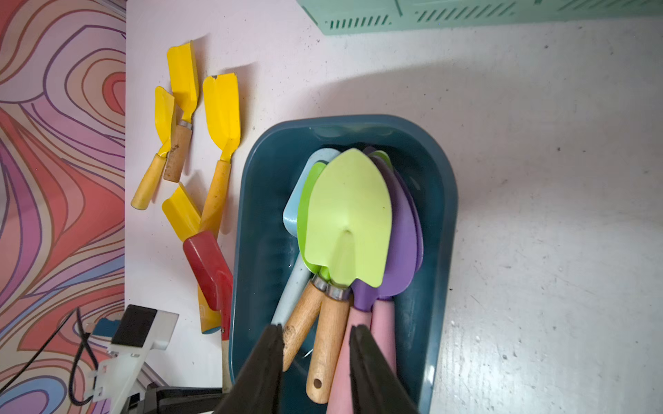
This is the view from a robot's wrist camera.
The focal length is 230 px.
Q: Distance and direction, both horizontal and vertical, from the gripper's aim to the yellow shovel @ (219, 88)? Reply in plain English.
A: In the plane perpendicular to the gripper's axis, the tool must move to align with the yellow shovel @ (219, 88) by 13.1 cm left and 8.1 cm up.
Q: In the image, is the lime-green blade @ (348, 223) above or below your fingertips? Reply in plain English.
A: In the image, the lime-green blade @ (348, 223) is above the fingertips.
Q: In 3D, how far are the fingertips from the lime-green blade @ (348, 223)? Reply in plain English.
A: From the end effector fingertips to the lime-green blade @ (348, 223) it is 10.0 cm.
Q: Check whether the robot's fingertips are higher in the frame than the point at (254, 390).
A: Yes.
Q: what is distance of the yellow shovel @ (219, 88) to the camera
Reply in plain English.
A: From the viewpoint of this photo, the yellow shovel @ (219, 88) is 29.6 cm away.
